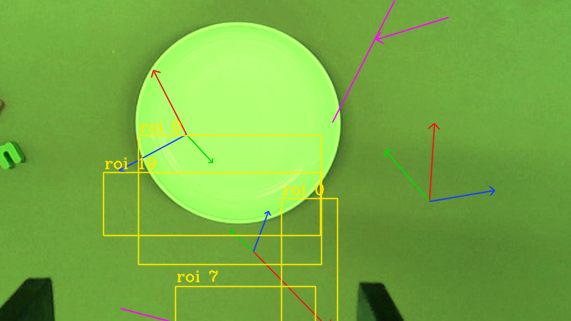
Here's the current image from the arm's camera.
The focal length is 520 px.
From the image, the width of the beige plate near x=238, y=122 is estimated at 0.198 m.
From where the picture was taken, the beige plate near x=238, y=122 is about 0.519 m away.
